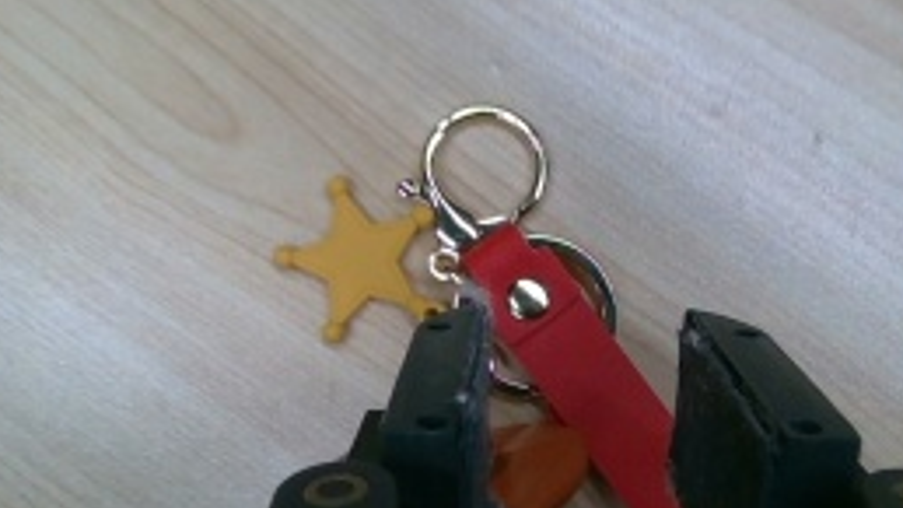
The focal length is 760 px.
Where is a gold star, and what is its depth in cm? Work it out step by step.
Pixel: (358, 257)
Edge pixels: (325, 194), (397, 307)
Apparent size = √((397 − 325)² + (307 − 194)²) = 134 px
Real size ≈ 2.5 cm
Distance from the camera = focal length × real size ÷ apparent size = 760 × 2.5 ÷ 134 = 14.2 cm
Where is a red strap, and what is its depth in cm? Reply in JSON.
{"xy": [603, 401], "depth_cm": 13.4}
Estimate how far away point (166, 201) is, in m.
0.14
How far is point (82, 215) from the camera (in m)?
0.14
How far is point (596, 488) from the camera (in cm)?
14.3
